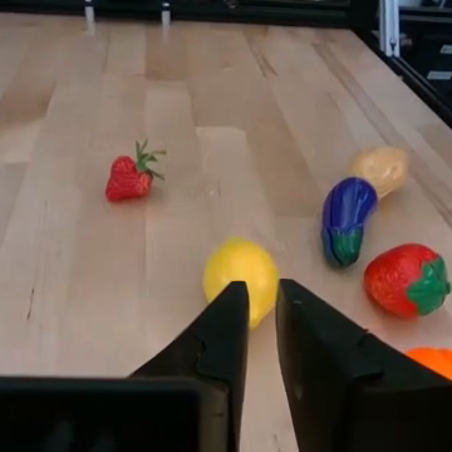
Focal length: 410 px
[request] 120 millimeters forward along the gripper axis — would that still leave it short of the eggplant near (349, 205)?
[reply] yes
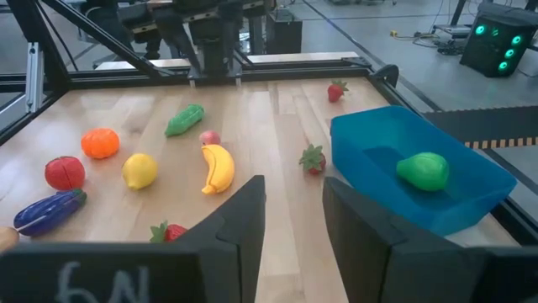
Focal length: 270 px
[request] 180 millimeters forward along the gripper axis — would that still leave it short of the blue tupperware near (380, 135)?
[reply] yes
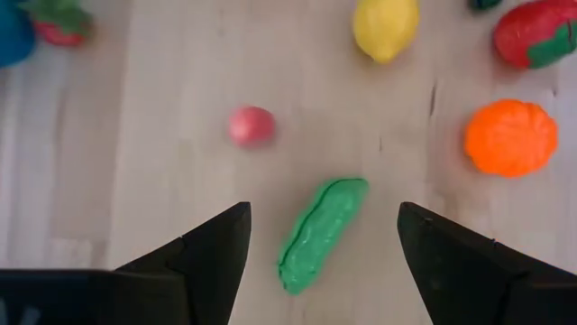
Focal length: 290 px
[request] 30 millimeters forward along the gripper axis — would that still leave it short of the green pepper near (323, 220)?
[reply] yes
